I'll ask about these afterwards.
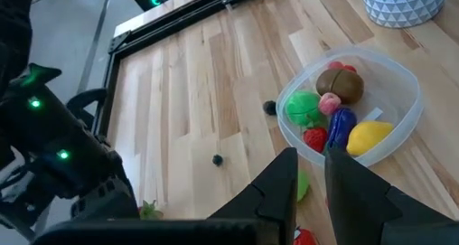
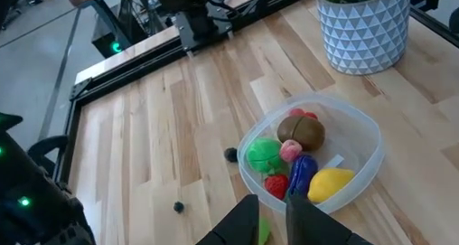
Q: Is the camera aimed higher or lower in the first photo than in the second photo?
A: lower
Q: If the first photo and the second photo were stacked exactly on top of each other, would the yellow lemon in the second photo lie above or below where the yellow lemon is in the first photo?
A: below
